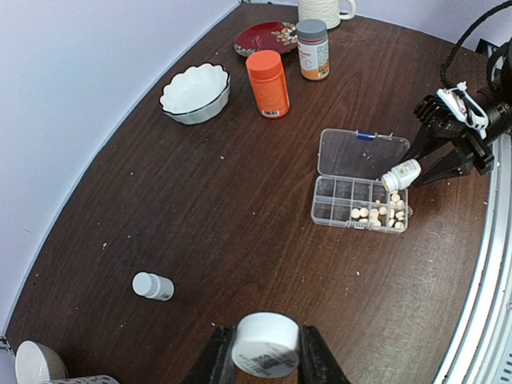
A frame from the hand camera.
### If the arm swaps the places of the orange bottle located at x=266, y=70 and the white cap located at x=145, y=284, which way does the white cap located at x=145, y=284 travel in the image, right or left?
Right

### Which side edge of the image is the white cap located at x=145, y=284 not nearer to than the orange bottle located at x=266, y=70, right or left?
Right

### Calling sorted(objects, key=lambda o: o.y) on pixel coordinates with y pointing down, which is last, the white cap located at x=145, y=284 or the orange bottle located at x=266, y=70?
The white cap

